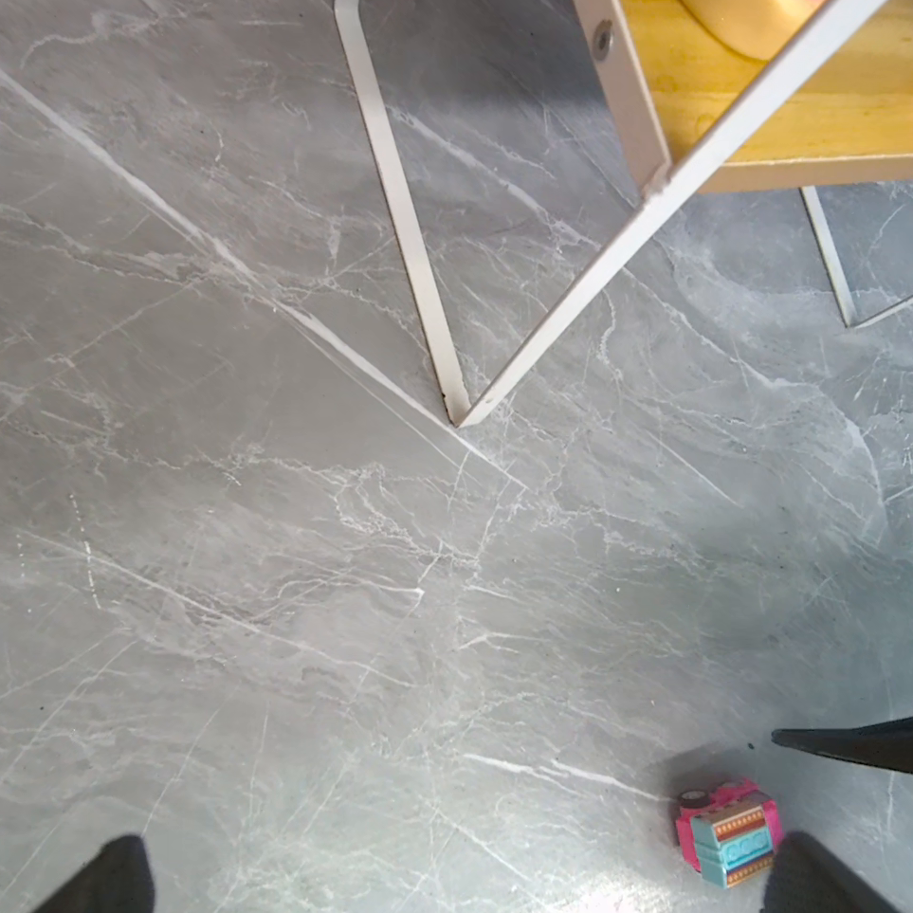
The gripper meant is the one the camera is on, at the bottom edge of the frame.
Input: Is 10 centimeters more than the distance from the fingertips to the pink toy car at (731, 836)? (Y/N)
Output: N.
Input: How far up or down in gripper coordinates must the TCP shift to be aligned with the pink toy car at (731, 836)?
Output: Down by 14.8 centimeters.
